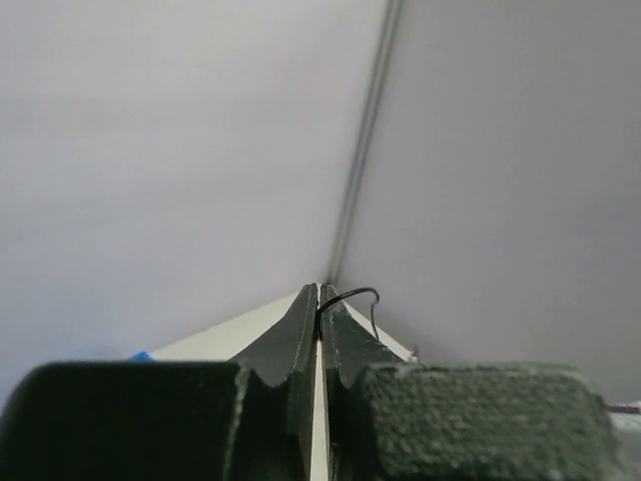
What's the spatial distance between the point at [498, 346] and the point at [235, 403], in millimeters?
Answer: 1010 mm
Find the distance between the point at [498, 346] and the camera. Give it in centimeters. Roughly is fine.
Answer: 92 cm
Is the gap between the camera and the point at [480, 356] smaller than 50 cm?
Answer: no
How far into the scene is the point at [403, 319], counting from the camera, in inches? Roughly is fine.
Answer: 44 in
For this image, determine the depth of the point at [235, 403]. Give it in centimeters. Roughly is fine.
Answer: 3 cm
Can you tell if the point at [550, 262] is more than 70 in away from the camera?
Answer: no
